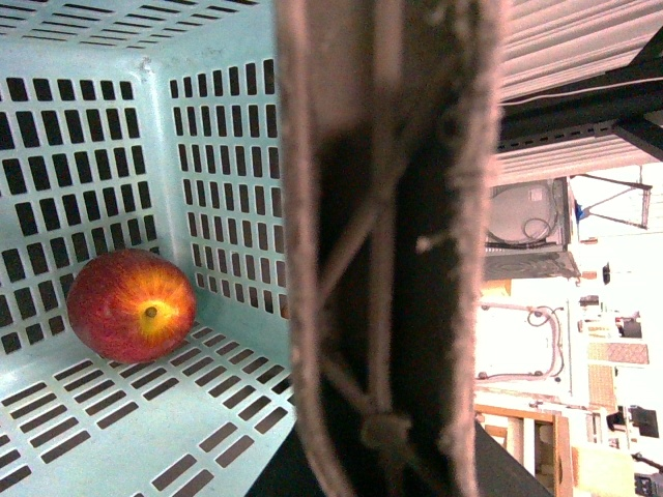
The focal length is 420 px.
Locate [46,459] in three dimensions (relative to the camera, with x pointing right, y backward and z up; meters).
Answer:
(-0.152, -0.218, -0.110)

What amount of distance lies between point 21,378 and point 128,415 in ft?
0.277

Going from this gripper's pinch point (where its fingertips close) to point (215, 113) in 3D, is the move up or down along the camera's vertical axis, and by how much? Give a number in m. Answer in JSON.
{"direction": "up", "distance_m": 0.114}

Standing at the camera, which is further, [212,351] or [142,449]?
[212,351]

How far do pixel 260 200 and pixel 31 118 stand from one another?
0.143 metres

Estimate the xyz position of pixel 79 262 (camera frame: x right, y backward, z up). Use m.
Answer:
(-0.175, -0.284, -0.006)

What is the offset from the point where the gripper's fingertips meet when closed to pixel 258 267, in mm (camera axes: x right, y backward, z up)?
(-60, -188, 11)

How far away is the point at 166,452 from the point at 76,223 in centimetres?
16.2

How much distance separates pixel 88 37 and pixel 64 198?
0.328 ft

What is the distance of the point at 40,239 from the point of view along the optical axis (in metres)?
0.262

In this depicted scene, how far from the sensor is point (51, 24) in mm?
204

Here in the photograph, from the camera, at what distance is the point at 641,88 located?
2.044 ft

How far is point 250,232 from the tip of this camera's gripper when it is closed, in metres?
0.198

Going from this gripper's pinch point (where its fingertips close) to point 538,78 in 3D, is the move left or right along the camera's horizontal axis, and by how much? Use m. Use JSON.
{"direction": "right", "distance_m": 0.321}

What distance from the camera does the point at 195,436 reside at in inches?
9.26

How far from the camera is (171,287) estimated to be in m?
0.273

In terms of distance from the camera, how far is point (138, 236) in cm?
31.5

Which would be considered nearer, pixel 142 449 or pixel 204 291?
pixel 142 449

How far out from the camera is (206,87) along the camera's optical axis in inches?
10.71

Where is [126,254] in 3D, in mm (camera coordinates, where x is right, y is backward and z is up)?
(-134, -269, -1)

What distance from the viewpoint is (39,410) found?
24.9cm

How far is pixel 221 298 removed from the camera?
322mm

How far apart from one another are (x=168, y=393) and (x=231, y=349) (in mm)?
59

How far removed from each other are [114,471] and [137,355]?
72mm
